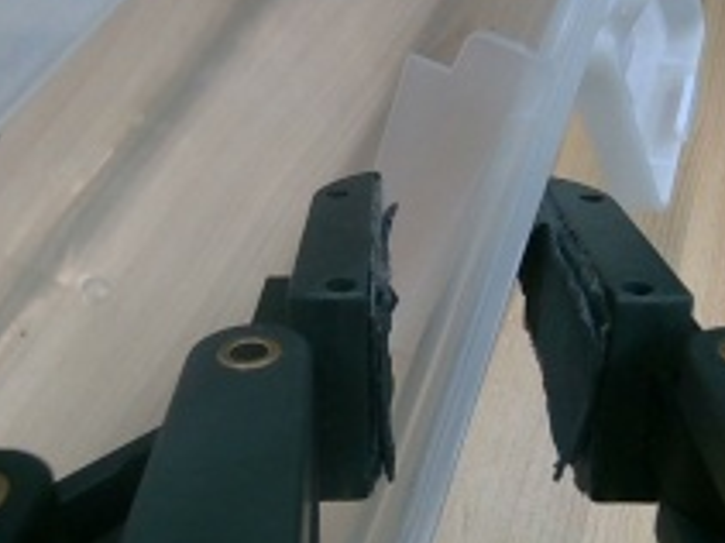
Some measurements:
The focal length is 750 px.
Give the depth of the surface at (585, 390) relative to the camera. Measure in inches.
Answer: About 3.3 in.
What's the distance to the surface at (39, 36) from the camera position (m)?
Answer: About 0.218 m.
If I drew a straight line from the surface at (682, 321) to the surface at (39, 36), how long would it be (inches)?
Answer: About 8.0 in.
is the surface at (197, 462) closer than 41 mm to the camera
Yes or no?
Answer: No.
